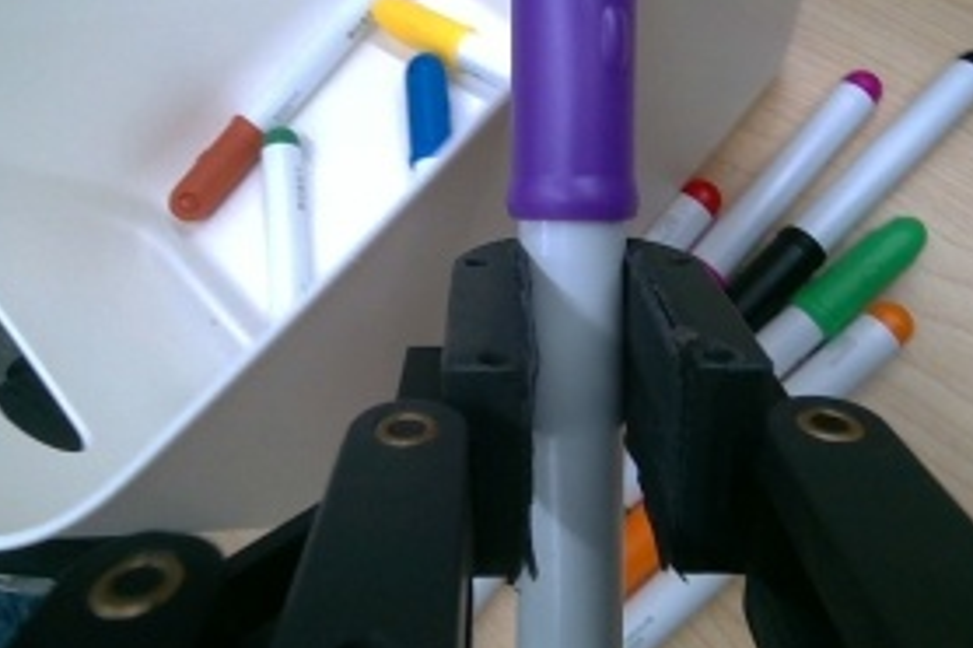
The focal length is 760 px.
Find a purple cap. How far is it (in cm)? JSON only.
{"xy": [572, 54], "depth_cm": 9.4}
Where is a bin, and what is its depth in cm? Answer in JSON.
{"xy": [29, 75], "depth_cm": 24.4}
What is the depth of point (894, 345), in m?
0.224
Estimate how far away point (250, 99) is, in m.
0.307
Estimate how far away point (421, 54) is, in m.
0.290
